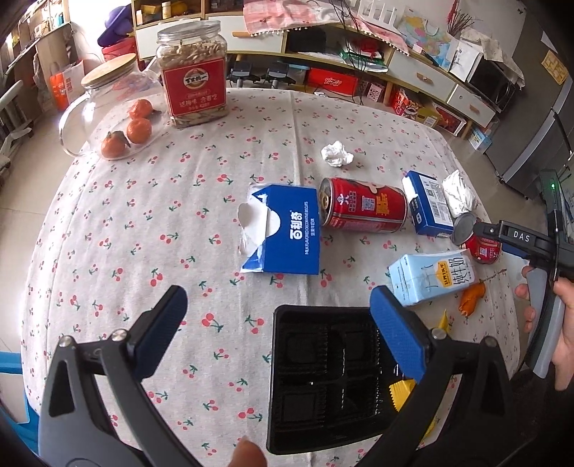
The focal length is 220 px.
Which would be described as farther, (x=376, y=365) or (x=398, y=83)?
(x=398, y=83)

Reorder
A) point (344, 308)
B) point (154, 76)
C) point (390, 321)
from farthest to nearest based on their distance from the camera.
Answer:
point (154, 76) → point (344, 308) → point (390, 321)

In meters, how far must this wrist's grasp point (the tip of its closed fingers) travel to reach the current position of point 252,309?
0.06

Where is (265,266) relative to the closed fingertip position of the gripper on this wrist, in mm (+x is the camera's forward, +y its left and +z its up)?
(47, 10, 2)

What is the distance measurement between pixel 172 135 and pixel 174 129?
15 millimetres

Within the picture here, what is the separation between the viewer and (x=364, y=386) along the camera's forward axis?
0.14 metres

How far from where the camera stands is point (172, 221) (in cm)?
20.7

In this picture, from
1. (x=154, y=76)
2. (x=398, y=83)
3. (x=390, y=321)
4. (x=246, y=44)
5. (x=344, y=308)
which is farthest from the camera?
(x=398, y=83)

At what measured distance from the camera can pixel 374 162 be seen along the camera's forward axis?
29.2 cm

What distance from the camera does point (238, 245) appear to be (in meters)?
0.20

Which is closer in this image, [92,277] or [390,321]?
[390,321]

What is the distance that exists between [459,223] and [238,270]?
0.987 feet

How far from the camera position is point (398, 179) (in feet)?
0.93

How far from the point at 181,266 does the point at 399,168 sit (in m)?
0.32

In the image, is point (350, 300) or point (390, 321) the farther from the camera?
point (350, 300)

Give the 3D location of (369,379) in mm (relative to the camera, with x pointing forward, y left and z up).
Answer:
(147, -81, -136)

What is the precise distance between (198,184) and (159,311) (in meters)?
0.18

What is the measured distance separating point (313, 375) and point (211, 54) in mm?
357

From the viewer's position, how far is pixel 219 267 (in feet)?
0.63

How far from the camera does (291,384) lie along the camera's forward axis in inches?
5.52

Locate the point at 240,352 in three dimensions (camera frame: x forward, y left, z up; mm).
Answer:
(156, 30, -103)

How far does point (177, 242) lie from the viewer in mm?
197

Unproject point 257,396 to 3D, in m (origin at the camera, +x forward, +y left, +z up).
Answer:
(0.139, 0.016, -0.137)

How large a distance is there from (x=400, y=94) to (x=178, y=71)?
1.26 metres

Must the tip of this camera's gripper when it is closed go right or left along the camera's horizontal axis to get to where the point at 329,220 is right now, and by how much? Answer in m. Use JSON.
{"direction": "right", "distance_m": 0.048}

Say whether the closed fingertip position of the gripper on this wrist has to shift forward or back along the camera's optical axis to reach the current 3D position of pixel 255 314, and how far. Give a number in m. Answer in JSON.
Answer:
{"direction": "forward", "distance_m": 0.043}

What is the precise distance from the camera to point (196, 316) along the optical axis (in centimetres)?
16.6
